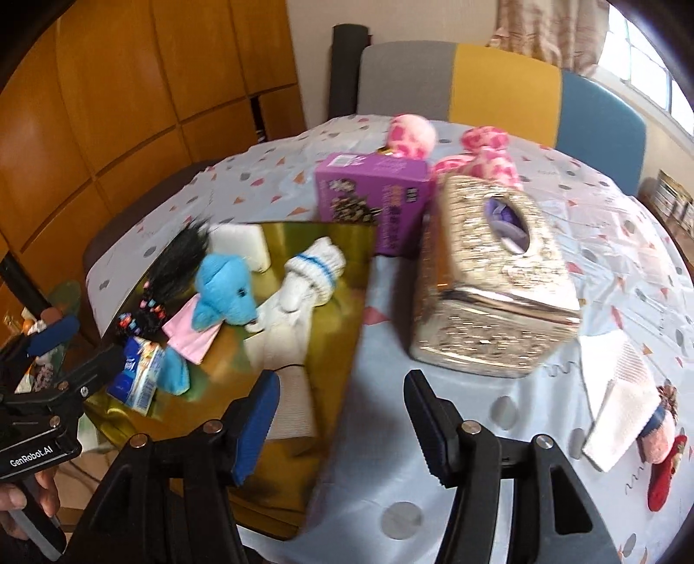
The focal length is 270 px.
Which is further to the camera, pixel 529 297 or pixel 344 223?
pixel 344 223

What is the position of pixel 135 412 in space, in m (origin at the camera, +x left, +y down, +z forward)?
(0.223, 0.119, 0.207)

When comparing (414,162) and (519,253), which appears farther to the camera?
(414,162)

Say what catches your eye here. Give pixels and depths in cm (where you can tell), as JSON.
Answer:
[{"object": "blue plush toy", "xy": [228, 295], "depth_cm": 22.7}, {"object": "gold tissue box", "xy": [495, 277], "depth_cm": 14.5}, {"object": "gold tray", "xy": [334, 303], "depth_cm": 27.1}, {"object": "folded white cloth", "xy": [620, 398]}, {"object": "purple box", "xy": [372, 195], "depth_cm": 25.6}, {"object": "pink-red soft toy", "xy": [663, 455]}]

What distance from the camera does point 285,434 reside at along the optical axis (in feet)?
0.504

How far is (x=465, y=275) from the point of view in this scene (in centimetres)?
14.9

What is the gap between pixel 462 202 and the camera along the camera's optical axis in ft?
0.626

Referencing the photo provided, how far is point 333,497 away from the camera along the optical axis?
158mm

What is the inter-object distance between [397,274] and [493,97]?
81.7 centimetres

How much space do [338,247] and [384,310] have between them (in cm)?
9.0

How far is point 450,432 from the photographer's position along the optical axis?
73mm

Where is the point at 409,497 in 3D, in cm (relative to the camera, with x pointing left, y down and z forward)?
(-5.0, 14.1, 15.2)

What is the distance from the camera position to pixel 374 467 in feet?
0.560

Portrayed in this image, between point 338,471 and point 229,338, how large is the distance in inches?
6.67

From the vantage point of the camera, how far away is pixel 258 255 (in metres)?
0.295

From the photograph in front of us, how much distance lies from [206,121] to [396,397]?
1.194 meters

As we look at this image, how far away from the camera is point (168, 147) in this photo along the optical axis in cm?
72.9

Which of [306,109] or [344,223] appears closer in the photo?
[344,223]
